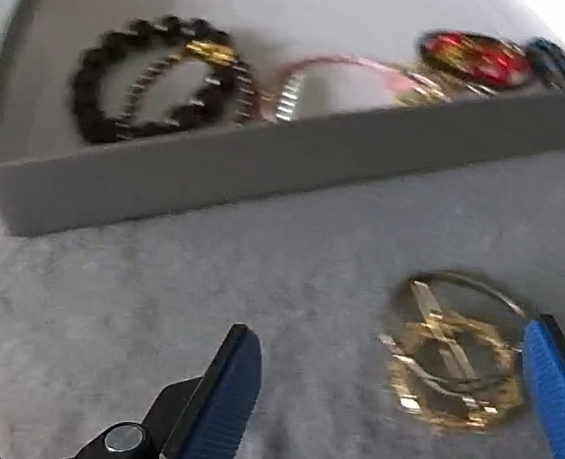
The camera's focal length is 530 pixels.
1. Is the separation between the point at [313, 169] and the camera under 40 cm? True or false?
true
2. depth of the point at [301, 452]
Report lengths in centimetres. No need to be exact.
~13 cm
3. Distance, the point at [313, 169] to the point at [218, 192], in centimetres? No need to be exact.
~3 cm
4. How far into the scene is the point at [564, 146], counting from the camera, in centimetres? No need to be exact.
~20 cm
